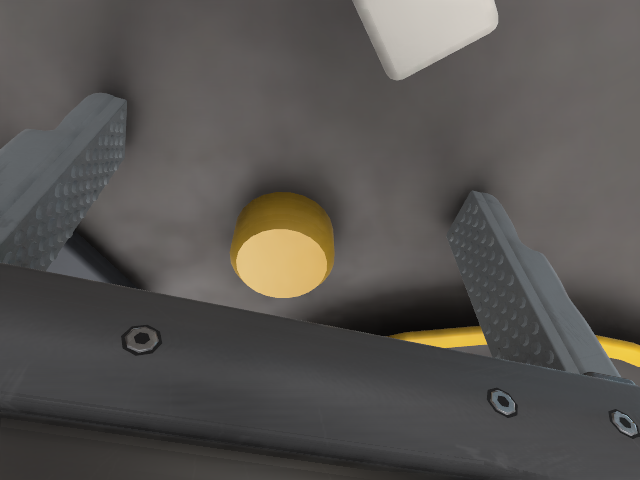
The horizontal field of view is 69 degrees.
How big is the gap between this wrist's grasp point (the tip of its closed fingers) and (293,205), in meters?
0.011

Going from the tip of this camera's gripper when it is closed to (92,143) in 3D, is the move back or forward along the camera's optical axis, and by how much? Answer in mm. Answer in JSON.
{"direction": "back", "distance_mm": 37}

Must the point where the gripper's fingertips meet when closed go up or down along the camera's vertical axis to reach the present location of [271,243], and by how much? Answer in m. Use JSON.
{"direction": "down", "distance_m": 0.023}

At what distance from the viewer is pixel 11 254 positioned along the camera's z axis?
3.31 inches

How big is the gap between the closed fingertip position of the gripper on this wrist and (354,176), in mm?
18

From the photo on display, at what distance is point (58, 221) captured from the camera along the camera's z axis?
103mm

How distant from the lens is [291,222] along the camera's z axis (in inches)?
5.86

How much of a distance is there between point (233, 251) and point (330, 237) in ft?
0.108

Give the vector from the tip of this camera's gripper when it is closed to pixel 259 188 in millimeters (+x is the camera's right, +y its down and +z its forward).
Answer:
(-15, 4, 8)

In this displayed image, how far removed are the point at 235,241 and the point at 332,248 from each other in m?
0.032

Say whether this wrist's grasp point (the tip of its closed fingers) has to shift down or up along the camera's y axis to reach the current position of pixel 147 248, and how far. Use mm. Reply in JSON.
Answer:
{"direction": "down", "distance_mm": 25}

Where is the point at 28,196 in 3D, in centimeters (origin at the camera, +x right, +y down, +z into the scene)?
(-5.7, -0.9, 9.2)

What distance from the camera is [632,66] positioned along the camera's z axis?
0.446 feet

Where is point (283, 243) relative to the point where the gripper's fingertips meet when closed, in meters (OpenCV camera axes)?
(-0.006, 0.023, 0.000)

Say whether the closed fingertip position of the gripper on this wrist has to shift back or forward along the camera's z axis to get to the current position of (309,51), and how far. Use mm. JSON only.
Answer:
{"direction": "back", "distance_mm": 19}

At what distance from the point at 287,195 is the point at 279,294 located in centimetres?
3.5

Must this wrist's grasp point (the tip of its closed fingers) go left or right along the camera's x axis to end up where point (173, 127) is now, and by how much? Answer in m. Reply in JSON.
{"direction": "left", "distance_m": 0.040}

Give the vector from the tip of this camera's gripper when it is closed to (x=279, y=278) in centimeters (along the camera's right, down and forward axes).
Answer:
(-0.8, 3.5, 0.9)

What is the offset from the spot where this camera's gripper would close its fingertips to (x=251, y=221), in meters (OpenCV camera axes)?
(-0.017, 0.015, 0.000)

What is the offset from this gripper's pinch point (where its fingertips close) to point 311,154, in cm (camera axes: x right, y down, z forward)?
(0.3, -0.6, 0.1)
